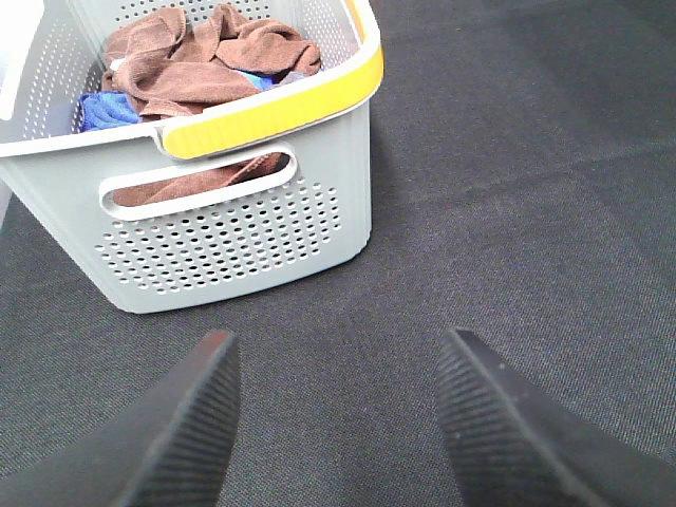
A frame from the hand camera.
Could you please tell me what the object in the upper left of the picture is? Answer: A grey perforated plastic basket
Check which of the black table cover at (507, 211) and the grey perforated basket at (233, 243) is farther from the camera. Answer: the black table cover
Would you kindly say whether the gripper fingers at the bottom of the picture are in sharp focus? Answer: No, the gripper fingers look blurry.
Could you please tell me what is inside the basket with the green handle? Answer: The handle is yellow; it holds cloths.
